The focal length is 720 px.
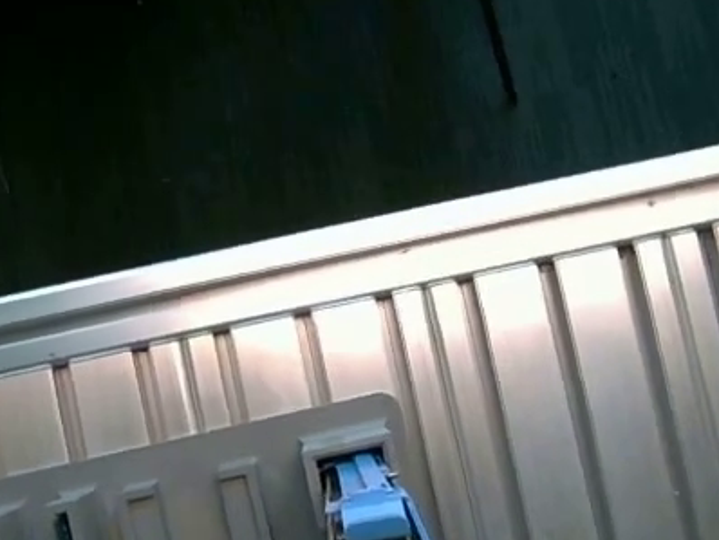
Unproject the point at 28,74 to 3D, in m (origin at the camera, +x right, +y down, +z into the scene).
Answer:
(-0.557, -0.327, 1.200)

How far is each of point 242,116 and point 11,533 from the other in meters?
0.970

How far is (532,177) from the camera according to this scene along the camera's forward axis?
1.201 m

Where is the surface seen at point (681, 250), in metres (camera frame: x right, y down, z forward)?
(0.156, -0.009, 0.354)

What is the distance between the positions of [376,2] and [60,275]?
693 millimetres

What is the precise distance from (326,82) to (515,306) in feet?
3.058

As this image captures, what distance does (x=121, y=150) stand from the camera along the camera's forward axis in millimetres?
1188

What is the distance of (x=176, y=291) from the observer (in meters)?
0.339

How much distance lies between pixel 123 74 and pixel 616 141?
825mm

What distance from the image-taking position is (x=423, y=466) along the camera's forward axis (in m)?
0.335

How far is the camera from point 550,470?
1.103ft

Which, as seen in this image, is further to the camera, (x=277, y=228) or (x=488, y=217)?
(x=277, y=228)

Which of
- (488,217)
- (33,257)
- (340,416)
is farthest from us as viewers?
(33,257)

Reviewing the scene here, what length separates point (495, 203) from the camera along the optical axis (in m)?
0.353

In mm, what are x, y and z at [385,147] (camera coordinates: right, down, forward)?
(42, -200, 1199)

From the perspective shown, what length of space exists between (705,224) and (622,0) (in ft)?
3.348

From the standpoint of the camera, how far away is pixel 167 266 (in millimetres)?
340

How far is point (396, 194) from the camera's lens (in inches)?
46.89

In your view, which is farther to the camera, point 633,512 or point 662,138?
point 662,138

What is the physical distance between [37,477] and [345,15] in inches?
41.44

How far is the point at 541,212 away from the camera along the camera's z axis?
0.353m

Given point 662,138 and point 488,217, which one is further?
point 662,138

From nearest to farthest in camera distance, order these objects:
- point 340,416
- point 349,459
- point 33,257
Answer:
1. point 349,459
2. point 340,416
3. point 33,257
